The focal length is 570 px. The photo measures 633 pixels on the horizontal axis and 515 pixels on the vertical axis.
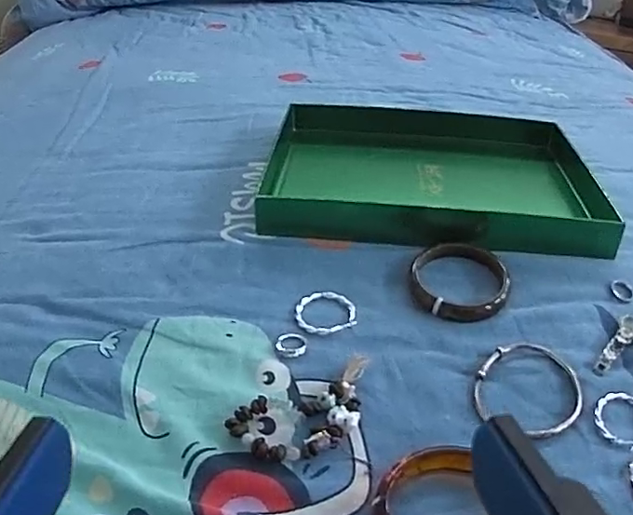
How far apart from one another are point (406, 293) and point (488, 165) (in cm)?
23.5

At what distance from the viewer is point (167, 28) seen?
3.740 feet

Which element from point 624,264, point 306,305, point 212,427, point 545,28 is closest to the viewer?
point 212,427

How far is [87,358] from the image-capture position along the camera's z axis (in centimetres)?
34.6

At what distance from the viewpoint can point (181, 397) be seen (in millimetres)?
325

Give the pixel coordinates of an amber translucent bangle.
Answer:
[439,513]

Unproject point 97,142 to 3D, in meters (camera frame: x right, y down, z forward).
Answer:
(-0.254, -0.135, 0.623)

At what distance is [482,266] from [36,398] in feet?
1.073

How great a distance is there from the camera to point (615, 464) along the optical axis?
281 millimetres

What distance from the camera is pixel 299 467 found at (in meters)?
0.293

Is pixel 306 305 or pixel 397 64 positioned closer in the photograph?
pixel 306 305

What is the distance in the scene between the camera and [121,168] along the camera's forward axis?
1.835 ft

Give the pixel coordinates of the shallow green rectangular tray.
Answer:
(444,195)

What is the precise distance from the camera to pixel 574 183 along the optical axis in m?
0.526

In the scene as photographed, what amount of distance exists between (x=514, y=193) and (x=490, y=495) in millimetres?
456

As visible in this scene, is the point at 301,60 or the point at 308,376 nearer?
the point at 308,376

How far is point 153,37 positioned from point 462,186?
796 millimetres

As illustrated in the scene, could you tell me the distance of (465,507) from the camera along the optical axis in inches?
10.57

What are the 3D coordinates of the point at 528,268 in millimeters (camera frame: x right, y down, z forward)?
(164, 8, 421)
